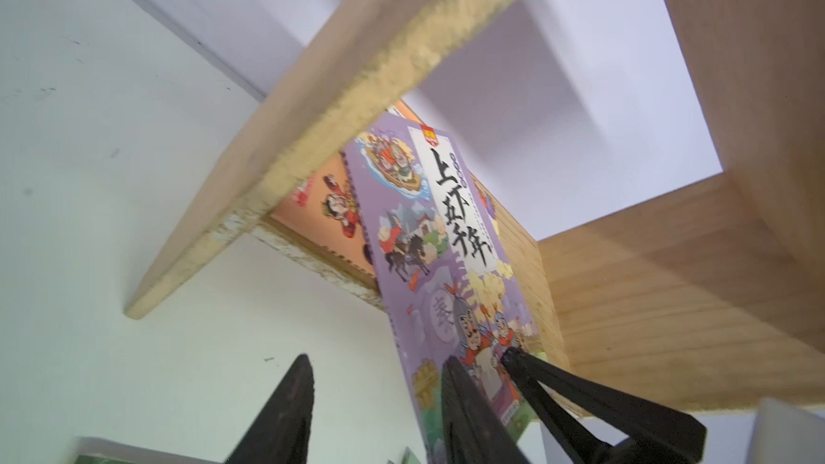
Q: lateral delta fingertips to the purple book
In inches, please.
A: 2.0 in right.
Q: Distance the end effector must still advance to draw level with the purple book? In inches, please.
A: 3.7 in.
